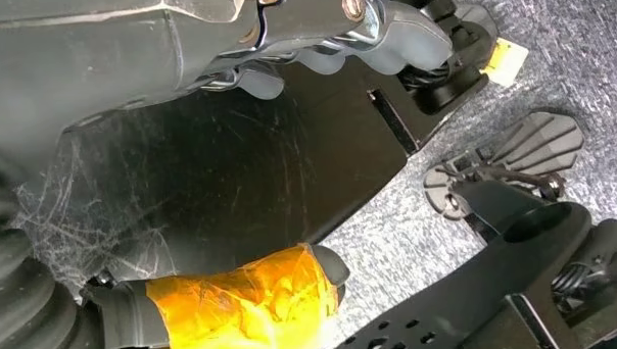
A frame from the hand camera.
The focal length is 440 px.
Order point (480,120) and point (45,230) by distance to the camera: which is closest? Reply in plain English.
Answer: Point (45,230).
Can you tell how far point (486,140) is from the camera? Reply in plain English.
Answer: Roughly 0.588 m from the viewpoint.
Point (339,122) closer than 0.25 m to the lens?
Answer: Yes.
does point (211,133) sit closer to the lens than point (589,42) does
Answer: Yes.
